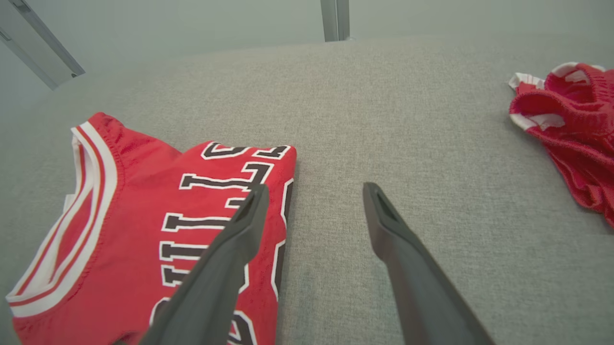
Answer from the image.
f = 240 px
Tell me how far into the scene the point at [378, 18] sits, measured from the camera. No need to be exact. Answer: It's roughly 62 centimeters from the lens.
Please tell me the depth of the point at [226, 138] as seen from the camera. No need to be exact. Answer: Estimated at 25 centimeters.
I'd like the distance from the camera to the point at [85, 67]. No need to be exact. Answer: About 89 centimeters.
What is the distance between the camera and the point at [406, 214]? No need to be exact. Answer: Approximately 18 centimeters.
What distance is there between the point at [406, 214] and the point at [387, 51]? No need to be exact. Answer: 26 centimeters
